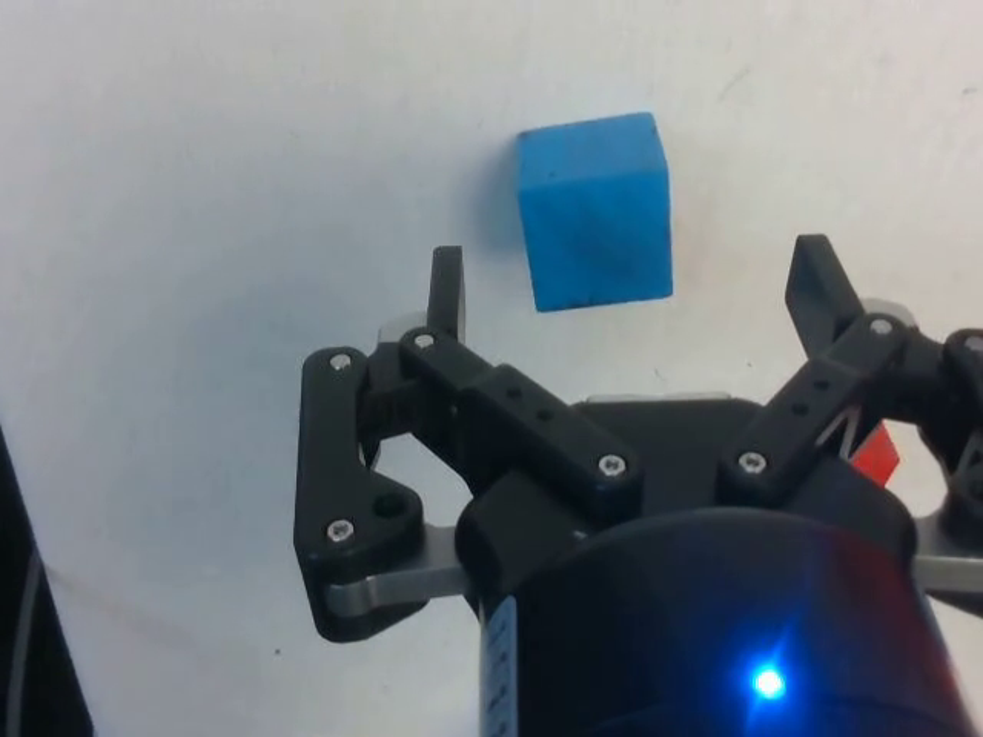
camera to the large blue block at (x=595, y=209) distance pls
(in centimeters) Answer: The camera is 31.0cm from the large blue block at (x=595, y=209).
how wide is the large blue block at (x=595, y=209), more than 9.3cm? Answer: no
